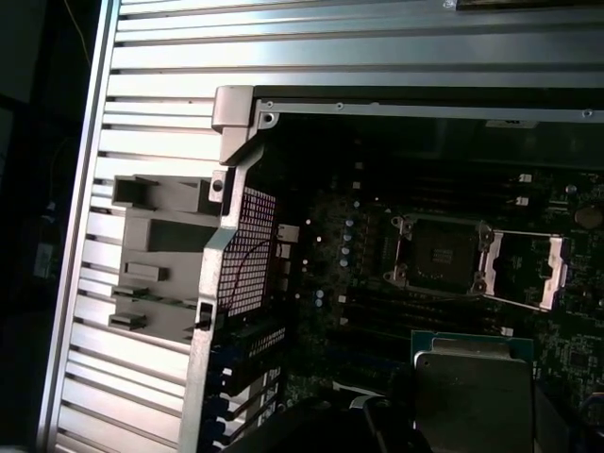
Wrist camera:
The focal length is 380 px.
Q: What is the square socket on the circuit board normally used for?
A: Holding a computer processor
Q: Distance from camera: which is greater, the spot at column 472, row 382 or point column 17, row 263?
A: point column 17, row 263
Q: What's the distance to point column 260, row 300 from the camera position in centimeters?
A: 34.3 centimetres
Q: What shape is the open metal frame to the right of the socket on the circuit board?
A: It is a roughly rectangular frame made of thin metal.
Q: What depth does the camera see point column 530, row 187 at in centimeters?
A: 31.2 centimetres
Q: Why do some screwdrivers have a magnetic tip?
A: A magnetic tip holds steel screws in place so they are less likely to fall while being driven or removed.
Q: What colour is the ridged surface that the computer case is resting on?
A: Silver
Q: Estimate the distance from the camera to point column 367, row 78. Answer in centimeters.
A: 38.4 centimetres
